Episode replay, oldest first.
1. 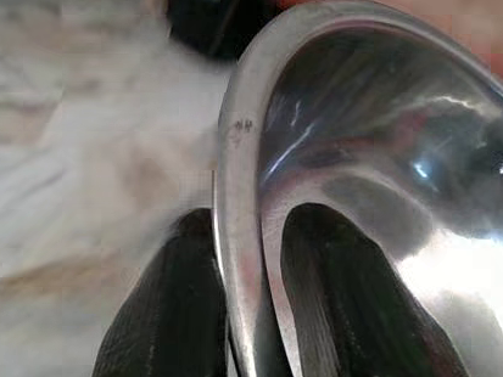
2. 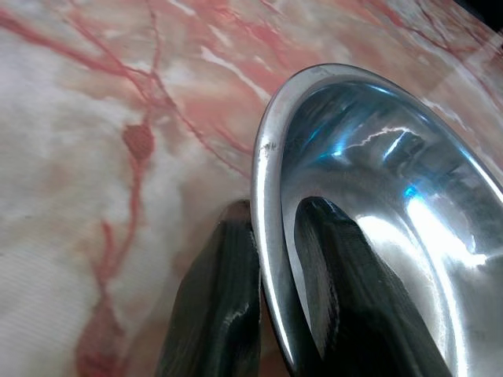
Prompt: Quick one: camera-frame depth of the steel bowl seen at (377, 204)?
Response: Looks like 16.7cm.

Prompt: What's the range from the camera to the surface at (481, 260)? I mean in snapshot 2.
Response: Roughly 16.3cm.

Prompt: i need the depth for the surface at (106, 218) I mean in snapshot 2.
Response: I'd say 11.9cm.

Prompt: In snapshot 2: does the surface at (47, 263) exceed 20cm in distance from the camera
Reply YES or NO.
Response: NO

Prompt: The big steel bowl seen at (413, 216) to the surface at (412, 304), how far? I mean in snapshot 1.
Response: About 10.9cm apart.

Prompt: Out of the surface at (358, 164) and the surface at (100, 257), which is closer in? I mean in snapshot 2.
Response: That would be the surface at (100, 257).

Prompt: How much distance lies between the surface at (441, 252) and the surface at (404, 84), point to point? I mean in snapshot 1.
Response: approx 5.9cm

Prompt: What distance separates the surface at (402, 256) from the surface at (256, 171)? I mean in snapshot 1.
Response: About 9.8cm apart.

